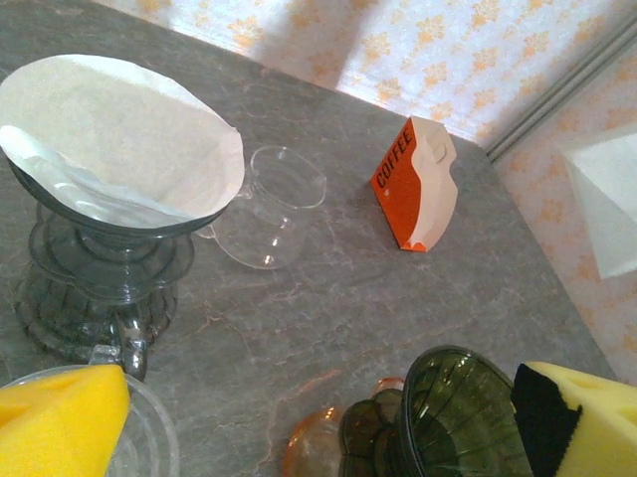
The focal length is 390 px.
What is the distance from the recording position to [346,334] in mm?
415

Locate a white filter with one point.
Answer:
(119, 139)

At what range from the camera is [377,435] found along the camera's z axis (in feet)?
0.775

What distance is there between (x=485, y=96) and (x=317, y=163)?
0.468 meters

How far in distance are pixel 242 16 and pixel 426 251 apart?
44.9cm

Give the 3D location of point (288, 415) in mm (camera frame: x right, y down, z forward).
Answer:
(-22, 152, 335)

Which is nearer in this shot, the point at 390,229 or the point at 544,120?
the point at 390,229

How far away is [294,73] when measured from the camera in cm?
68.4

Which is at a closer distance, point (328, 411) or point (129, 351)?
point (129, 351)

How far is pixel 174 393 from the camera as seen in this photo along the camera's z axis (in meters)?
0.303

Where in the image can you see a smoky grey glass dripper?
(95, 268)

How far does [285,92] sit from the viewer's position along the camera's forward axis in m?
0.633

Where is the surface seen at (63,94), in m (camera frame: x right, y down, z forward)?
(-0.121, -0.070, 0.187)

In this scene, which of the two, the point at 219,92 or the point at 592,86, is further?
the point at 592,86

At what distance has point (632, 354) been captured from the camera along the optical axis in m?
0.661

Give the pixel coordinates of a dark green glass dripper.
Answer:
(458,417)

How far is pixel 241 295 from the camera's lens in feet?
1.249

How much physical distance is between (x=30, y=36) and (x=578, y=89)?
0.929 m

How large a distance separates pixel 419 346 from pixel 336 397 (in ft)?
0.446

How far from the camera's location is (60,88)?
0.611 feet
